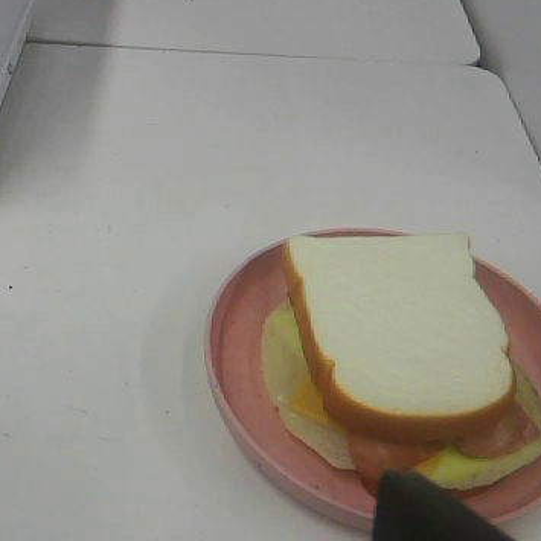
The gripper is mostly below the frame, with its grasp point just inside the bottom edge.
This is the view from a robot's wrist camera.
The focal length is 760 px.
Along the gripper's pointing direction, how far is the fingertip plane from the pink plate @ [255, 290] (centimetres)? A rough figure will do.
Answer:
35 cm
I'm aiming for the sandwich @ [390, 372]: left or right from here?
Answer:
right
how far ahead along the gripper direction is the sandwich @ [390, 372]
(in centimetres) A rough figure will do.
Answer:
24 cm
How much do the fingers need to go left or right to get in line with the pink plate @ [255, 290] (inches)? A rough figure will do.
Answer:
right: 3 in
